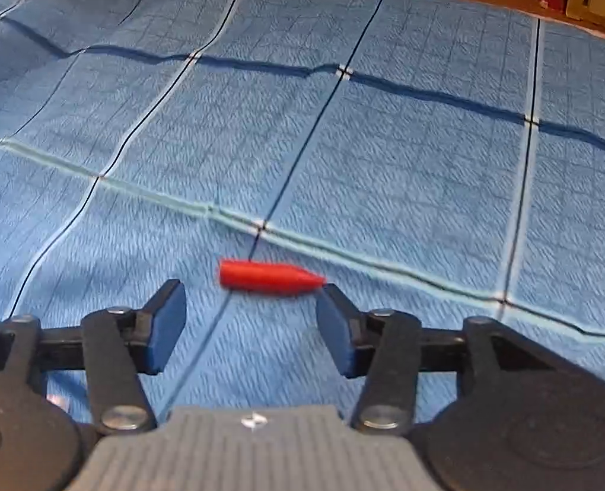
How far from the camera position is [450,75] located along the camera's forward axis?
22.5 centimetres

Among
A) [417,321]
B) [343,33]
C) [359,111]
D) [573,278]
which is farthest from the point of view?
[343,33]

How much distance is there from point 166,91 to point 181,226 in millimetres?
103

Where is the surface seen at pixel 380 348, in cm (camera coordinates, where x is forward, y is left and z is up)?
(8.3, -1.5, -2.0)

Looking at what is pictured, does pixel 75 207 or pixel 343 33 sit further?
pixel 343 33

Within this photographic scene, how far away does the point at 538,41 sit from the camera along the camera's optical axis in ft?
0.75

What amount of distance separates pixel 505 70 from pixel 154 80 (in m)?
0.22

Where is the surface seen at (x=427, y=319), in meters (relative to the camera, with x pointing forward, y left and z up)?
(0.167, -0.049, -0.030)

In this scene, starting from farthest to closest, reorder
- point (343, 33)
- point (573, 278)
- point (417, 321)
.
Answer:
1. point (343, 33)
2. point (573, 278)
3. point (417, 321)

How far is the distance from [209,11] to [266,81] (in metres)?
0.10

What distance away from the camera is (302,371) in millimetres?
165

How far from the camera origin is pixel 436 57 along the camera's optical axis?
23.1 centimetres

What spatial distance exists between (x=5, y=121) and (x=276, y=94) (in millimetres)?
214

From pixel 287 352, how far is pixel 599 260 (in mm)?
140

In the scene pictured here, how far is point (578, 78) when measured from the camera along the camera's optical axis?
0.691 ft

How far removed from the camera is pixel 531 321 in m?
0.16

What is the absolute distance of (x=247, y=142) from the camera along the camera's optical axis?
222 mm

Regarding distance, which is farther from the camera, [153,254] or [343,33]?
[343,33]

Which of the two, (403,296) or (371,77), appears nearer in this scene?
(403,296)

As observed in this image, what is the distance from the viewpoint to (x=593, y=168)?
184mm

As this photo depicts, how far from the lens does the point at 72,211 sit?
0.723ft

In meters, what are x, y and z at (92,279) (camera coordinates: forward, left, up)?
(0.198, 0.101, -0.019)

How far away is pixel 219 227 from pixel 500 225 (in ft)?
0.41
